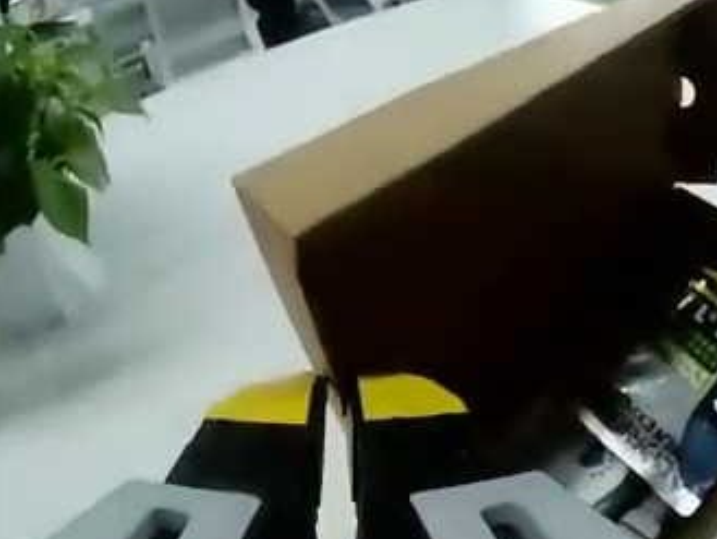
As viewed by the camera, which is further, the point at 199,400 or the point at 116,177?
the point at 116,177

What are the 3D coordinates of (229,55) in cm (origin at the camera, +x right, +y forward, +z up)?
(-62.3, 199.7, 101.8)

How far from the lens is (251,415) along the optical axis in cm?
9.2

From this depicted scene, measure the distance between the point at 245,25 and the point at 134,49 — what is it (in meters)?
1.10

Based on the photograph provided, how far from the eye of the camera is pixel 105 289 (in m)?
0.46

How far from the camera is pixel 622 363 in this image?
0.782 feet

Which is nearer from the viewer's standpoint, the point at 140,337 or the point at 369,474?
the point at 369,474

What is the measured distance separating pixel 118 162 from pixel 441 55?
588 millimetres

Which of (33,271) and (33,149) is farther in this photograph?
(33,271)

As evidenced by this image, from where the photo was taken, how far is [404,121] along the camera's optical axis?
10.9cm

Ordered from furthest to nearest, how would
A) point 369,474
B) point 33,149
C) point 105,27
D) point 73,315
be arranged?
point 105,27 → point 73,315 → point 33,149 → point 369,474

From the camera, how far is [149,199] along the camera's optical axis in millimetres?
566

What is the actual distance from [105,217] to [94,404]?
30.1 cm

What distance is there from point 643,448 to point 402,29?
0.91 meters

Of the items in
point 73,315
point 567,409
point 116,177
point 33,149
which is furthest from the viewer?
point 116,177

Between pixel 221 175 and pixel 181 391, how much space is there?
1.049ft

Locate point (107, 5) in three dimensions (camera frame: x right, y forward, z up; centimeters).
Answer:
(-158.4, 223.3, 158.8)

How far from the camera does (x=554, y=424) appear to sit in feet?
0.74

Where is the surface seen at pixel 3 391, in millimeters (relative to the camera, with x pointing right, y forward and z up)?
(-353, 360, -150)

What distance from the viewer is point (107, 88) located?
1.341 ft

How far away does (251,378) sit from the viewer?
0.36 metres

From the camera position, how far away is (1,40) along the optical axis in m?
0.24

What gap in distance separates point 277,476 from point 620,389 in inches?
8.85
